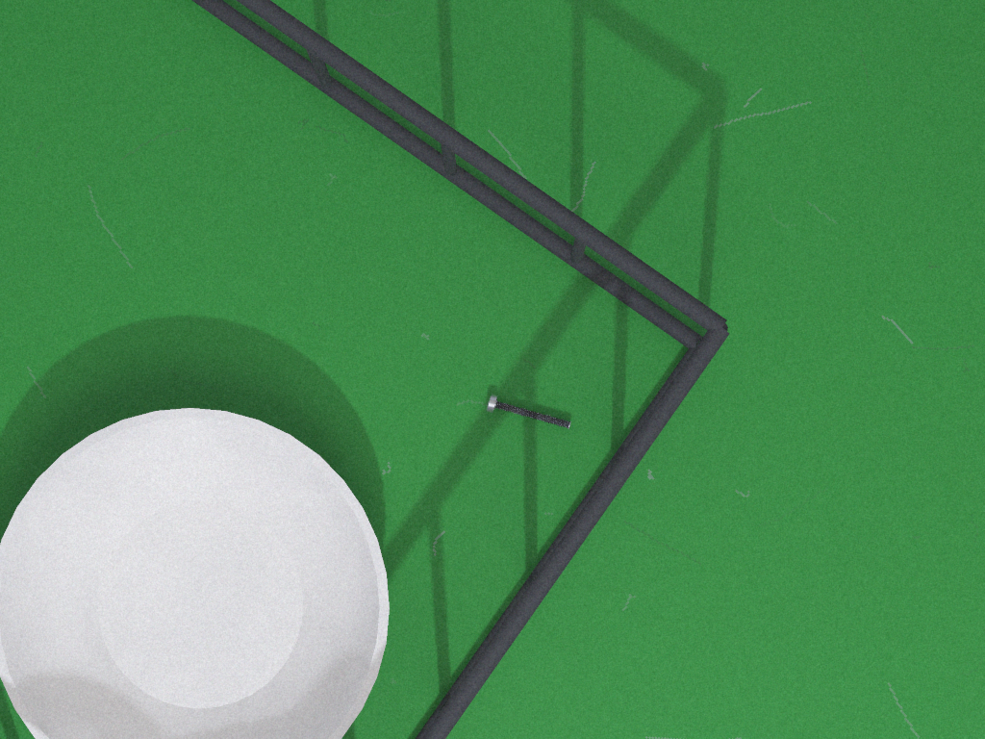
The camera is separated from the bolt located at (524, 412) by 0.877 meters.
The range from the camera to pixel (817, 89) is 0.887 meters.
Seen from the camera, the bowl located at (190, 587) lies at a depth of 0.874 meters.
